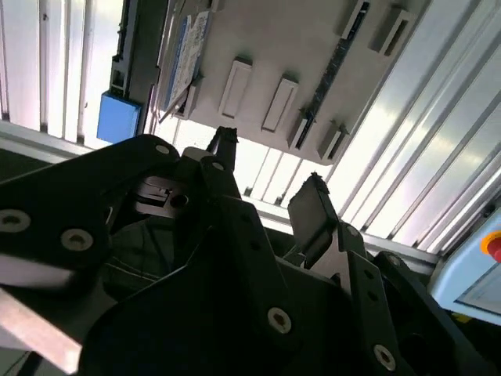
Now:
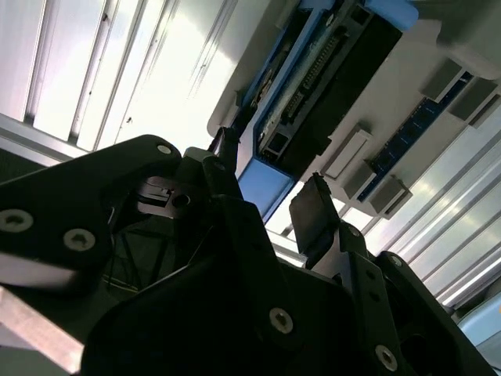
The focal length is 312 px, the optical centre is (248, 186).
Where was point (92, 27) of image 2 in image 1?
[35, 27]
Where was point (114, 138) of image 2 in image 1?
[76, 123]
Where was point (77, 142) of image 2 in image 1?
[47, 131]
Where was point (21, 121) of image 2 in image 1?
[1, 119]
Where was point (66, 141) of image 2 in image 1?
[38, 131]
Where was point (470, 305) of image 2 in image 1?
[455, 249]
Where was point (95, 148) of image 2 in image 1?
[63, 134]
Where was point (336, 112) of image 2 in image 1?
[152, 41]
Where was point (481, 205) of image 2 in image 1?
[436, 141]
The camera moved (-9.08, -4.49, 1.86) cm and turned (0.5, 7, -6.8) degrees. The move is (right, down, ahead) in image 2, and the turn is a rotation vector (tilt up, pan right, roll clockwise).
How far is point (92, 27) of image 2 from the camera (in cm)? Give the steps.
Match in image 1: (35, 27)
Lens distortion: small
Without the rotation = (35, 27) rotated by (-0.5, -7, 6.8) degrees = (-2, -13)
Shift in x = -2 − 92 = -94 px
Pixels from centre = -2 − 248 = -250 px
Depth = (focal length × move right − pixels from centre × move ahead) / shift = (312 × (-9.08) − (-250) × 1.86) / (-94) = (-2832.96 − (-465)) / (-94) = -2367.96 / (-94) = 25.2 cm
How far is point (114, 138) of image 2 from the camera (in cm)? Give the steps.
Match in image 1: (76, 123)
Lens distortion: small
Without the rotation = (76, 123) rotated by (-0.5, -7, 6.8) degrees = (32, 97)
Shift in x = 32 − 114 = -82 px
Pixels from centre = 32 − 248 = -216 px
Depth = (focal length × move right − pixels from centre × move ahead) / shift = (312 × (-9.08) − (-216) × 1.86) / (-82) = (-2832.96 − (-401.76)) / (-82) = -2431.2 / (-82) = 29.6 cm
